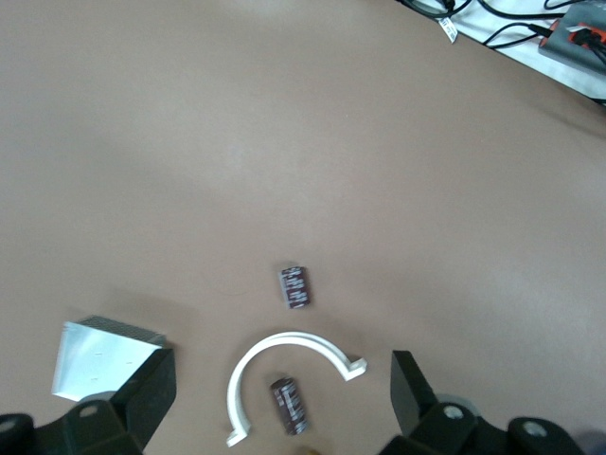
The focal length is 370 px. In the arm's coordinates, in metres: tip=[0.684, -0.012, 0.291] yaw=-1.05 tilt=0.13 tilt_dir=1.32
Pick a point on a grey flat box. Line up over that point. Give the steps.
Grey flat box: pixel (96, 360)
Where the gripper would land: (321, 281)
Error right in the image ≈ -0.284 m
Error up in the image ≈ -0.094 m
Image right, in the arm's axes = (cos(yaw), sin(yaw)) = (cos(-1.05), sin(-1.05)) = (0.498, -0.867)
Image up, in the arm's axes = (-sin(yaw), cos(yaw)) = (0.867, 0.498)
Move = error right · image right + error up · image up = -0.284 · (0.498, -0.867) + (-0.094) · (0.867, 0.498) = (-0.223, 0.199) m
New position = tip + move = (0.684, -0.012) + (-0.223, 0.199) = (0.461, 0.187) m
Length of the move = √((-0.223)² + 0.199²) = 0.299 m
Lined up to begin with (within 0.02 m)? 0.299 ≥ 0.02, so no
